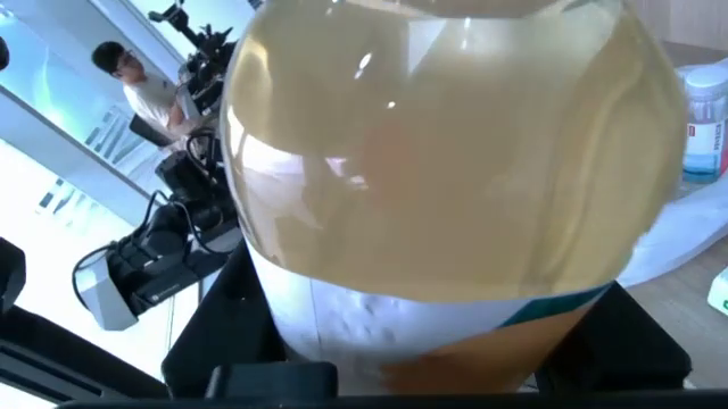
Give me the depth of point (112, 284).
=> 555 mm.
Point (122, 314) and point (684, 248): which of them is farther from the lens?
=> Point (122, 314).
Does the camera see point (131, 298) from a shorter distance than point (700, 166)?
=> No.
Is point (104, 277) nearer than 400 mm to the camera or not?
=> No.
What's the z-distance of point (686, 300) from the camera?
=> 428 mm.
